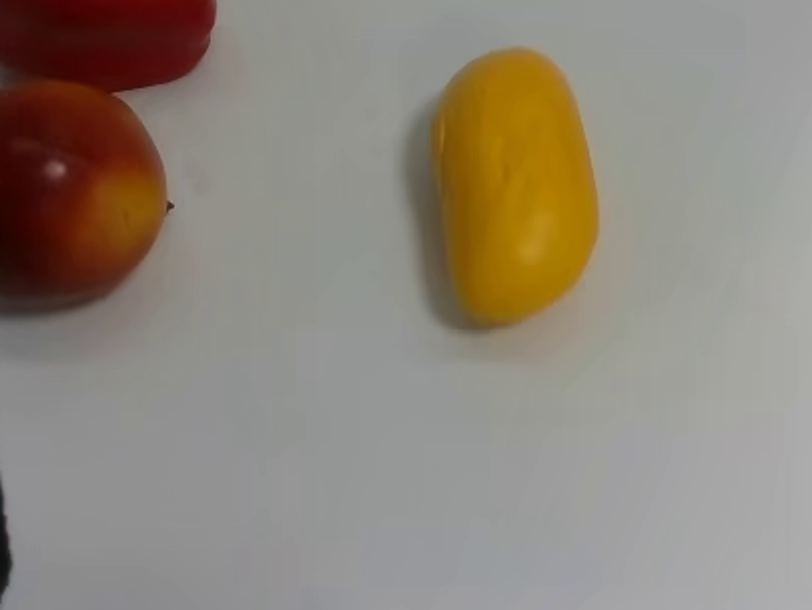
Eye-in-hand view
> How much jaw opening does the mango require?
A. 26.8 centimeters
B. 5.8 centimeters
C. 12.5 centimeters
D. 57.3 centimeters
B
